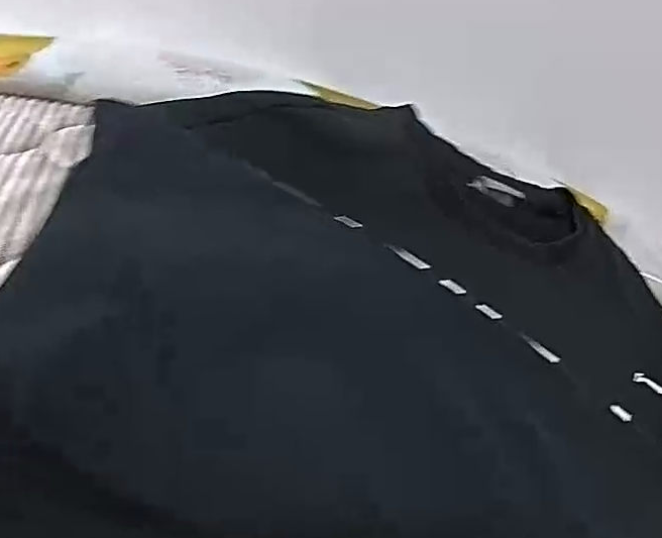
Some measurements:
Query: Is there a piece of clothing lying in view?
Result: Yes, there is.
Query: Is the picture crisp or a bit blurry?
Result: A bit blurry.
Query: Tell me the distance from the viewpoint to the surface at (510, 174). Tell me briefly.
Result: Around 21.0 inches.
Query: Which is nearer to the camera, would you say: the surface at (378, 421) or the surface at (116, 459)? Tell me briefly.
Result: the surface at (116, 459)
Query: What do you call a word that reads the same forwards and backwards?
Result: A palindrome.
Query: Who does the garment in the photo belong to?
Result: I can't tell from the photo who owns it.
Query: Estimate the distance from the camera to the black sweatshirt at (295, 409). Tell me briefly.
Result: Estimated at 8.9 inches.
